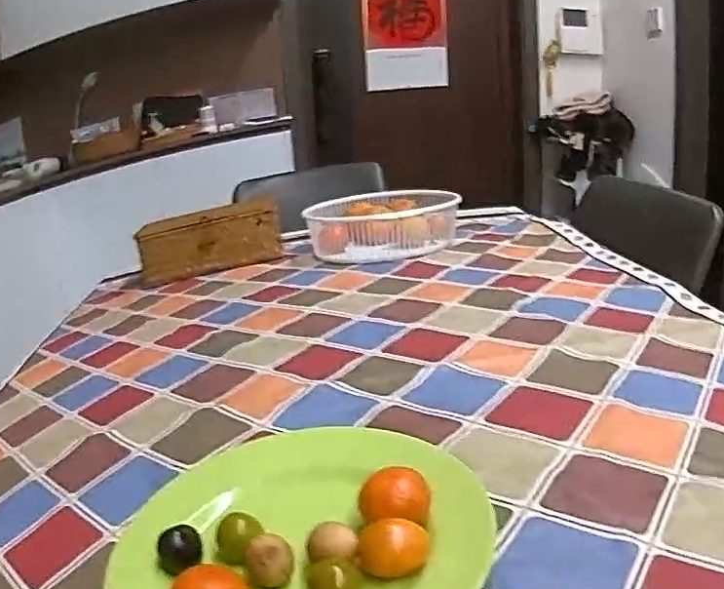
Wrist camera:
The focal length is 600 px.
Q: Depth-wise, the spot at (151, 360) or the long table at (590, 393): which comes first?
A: long table at (590, 393)
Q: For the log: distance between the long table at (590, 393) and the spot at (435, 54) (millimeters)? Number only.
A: 2239
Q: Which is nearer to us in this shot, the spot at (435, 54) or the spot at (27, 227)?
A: spot at (27, 227)
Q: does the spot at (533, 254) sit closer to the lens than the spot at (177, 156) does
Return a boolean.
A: true
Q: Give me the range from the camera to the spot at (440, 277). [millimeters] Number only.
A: 797
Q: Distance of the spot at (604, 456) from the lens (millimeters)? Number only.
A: 359
